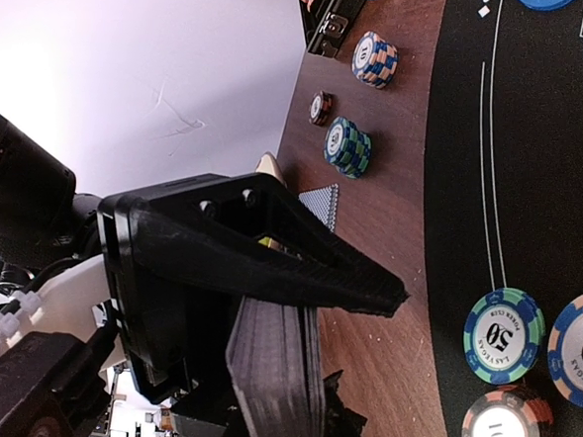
The Euclidean distance from the surface at (386,431) to the surface at (378,103) measures 24.2 centimeters.
The real-world distance between the surface at (500,282) and the surface at (266,218) is approximately 10.6 centimeters.
Between the surface at (169,83) and the surface at (266,218), the one lying at greater depth is the surface at (169,83).
Of the surface at (83,421) and the surface at (544,150), the shallower in depth is the surface at (83,421).
The direct distance between the surface at (169,83) and the surface at (83,421) works out to 52.8 centimeters.
